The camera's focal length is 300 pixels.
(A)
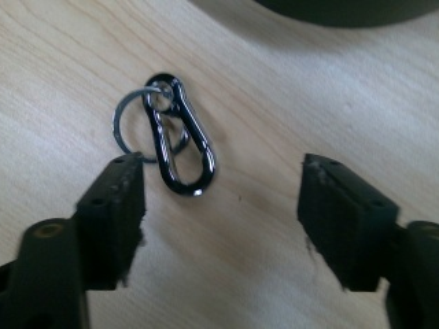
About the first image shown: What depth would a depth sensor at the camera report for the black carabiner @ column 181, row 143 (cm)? 12.0 cm
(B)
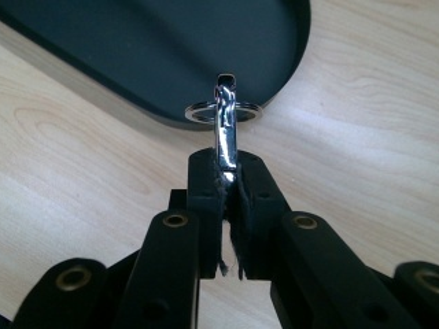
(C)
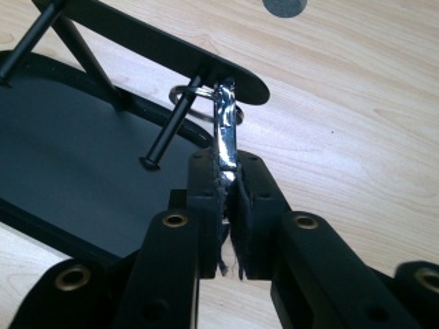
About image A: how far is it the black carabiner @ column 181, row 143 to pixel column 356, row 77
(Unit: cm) 7.3 cm
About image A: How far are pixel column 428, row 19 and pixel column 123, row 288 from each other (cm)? 16.4 cm
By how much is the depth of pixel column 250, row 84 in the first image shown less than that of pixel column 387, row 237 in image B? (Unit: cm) 10.9 cm
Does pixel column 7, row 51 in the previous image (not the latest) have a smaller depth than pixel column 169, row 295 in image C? nope
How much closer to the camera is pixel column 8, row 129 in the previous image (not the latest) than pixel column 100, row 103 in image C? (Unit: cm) 7.2 cm
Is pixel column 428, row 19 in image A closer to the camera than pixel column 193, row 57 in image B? yep
